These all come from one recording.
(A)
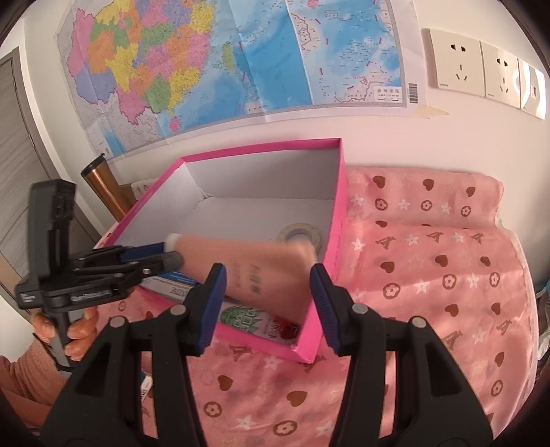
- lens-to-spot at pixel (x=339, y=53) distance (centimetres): 20
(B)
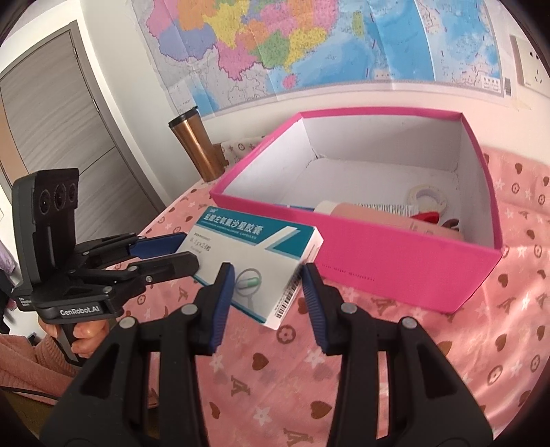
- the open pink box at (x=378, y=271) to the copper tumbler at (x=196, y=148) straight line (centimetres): 48
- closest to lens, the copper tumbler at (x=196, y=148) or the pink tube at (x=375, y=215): pink tube
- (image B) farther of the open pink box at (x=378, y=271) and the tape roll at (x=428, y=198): tape roll
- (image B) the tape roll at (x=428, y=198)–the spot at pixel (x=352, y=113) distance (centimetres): 18
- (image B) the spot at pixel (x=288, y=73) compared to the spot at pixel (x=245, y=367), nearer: spot at pixel (x=245, y=367)
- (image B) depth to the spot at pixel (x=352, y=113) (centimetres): 30
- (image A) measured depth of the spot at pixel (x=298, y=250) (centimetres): 13
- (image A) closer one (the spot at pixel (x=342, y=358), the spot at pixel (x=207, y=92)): spot at pixel (x=342, y=358)
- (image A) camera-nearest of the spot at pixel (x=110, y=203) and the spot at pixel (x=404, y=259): spot at pixel (x=404, y=259)
